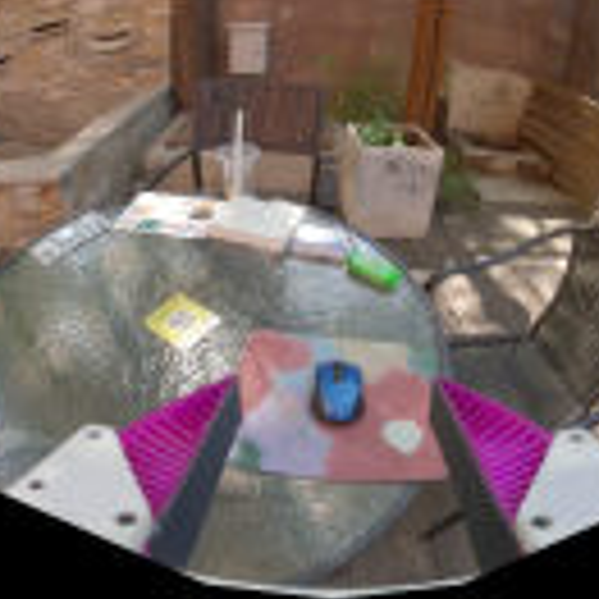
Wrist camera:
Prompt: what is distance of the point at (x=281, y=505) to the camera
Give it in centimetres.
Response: Close to 37.2 centimetres.

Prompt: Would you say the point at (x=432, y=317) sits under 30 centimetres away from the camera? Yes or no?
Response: No

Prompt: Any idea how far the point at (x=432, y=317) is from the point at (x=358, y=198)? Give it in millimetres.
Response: Approximately 1420 millimetres.

